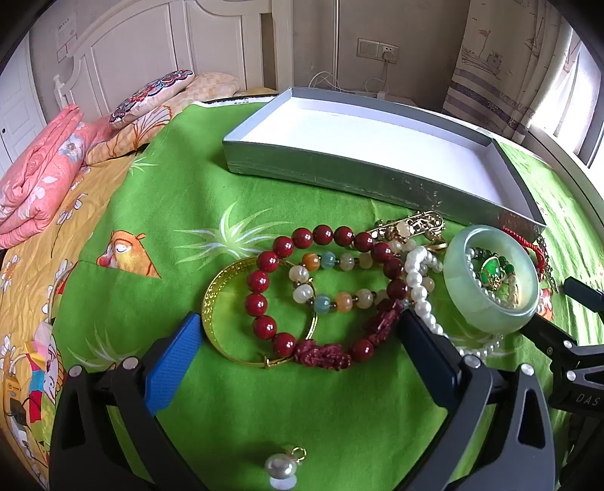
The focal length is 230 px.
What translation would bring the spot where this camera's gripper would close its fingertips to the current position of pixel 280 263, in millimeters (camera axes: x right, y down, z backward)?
(-11, -27, -1)

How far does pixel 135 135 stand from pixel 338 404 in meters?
0.849

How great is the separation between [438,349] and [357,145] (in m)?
0.202

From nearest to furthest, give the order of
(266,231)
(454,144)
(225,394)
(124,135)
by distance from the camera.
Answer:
(225,394) → (266,231) → (454,144) → (124,135)

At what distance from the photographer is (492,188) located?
7.33 inches

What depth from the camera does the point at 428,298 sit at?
119mm

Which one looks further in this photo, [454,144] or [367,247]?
[454,144]

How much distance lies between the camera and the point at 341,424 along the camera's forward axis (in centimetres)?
8.4

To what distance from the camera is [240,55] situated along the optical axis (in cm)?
69.0

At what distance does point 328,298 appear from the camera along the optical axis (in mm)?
112

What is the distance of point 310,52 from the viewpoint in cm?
69.9

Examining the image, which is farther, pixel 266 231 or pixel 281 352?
pixel 266 231

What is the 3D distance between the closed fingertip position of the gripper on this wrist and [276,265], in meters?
0.031

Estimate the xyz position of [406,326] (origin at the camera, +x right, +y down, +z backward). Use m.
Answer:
(0.049, 0.037, -0.097)

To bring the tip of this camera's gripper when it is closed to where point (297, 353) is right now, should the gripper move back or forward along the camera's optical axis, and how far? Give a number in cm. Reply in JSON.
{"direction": "back", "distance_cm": 3.6}

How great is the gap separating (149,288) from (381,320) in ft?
0.440

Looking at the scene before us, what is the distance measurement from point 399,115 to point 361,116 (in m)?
0.052

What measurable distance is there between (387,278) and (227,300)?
0.091 meters

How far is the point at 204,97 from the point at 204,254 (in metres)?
0.755

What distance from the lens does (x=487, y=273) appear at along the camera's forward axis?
119 millimetres

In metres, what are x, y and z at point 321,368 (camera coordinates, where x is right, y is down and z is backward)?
(0.010, 0.057, -0.101)

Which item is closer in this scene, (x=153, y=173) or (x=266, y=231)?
(x=266, y=231)

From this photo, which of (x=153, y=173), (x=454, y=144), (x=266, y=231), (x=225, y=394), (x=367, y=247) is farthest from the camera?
(x=454, y=144)

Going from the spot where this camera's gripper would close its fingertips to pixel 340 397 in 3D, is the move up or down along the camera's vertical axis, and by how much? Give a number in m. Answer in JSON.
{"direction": "down", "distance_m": 0.035}

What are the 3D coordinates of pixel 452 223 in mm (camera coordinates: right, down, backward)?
(120, -20, -156)

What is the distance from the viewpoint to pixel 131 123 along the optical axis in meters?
0.556

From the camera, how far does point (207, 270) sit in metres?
0.131
